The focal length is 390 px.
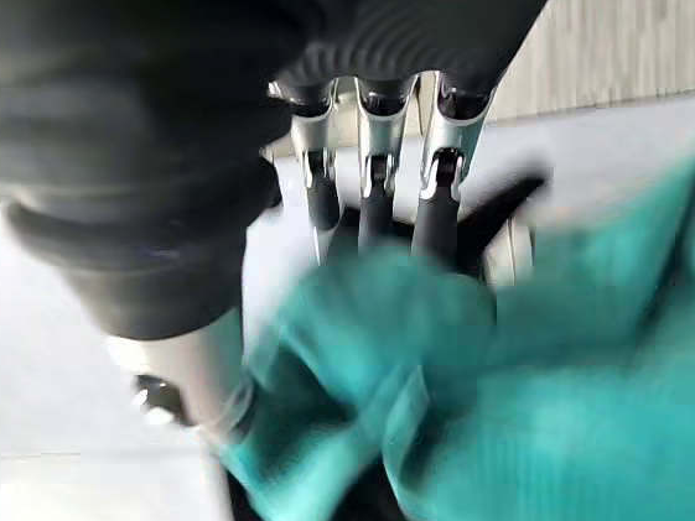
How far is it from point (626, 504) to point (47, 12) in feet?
0.410

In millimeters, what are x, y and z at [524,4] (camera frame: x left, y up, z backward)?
(-33, 47, -76)

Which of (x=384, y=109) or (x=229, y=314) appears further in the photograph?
(x=384, y=109)

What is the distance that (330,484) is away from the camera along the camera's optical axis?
8.4 cm

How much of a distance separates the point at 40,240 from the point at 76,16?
31mm

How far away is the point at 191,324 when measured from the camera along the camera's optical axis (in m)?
0.082

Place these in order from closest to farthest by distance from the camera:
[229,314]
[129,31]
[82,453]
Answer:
1. [129,31]
2. [229,314]
3. [82,453]

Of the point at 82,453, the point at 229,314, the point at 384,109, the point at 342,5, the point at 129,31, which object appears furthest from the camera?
the point at 82,453

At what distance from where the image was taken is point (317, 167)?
0.169 m

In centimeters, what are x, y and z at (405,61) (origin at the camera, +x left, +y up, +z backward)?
(-1.2, 4.1, -8.3)

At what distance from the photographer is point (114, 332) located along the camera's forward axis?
3.05 inches

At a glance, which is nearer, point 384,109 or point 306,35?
point 306,35

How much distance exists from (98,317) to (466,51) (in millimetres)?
91

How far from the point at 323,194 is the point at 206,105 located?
4.98 inches

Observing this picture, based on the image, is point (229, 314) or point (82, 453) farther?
point (82, 453)

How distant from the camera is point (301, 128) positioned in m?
0.153

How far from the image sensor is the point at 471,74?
95 millimetres

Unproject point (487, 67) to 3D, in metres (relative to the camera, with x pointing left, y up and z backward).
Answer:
(-0.032, 0.044, -0.092)

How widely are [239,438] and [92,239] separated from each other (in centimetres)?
5.6

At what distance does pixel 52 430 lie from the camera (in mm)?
555

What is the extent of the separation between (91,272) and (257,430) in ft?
0.166

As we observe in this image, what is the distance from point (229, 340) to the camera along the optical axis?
9.4cm

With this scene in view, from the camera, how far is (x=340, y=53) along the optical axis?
78 mm
